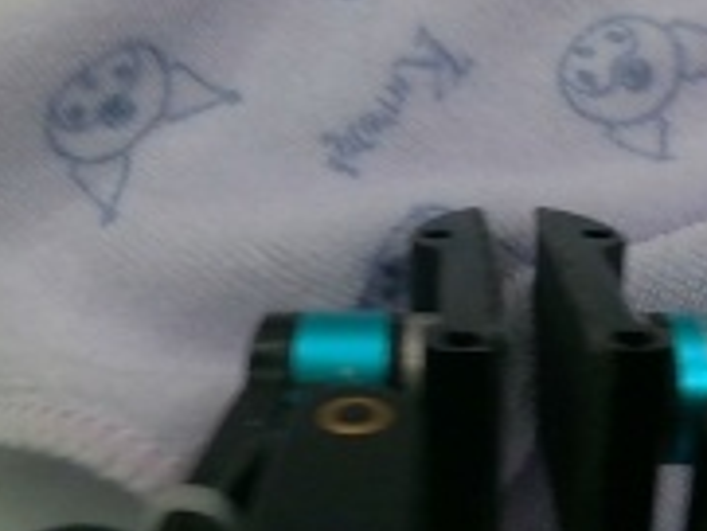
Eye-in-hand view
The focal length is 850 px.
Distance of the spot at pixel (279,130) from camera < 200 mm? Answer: yes
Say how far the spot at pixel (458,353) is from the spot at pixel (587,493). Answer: 18 mm
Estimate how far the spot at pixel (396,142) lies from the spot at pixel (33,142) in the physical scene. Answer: Roughly 46 mm in a straight line.
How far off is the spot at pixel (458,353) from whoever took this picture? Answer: That's 77 mm.
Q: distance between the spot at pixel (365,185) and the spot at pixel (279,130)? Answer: 14 mm
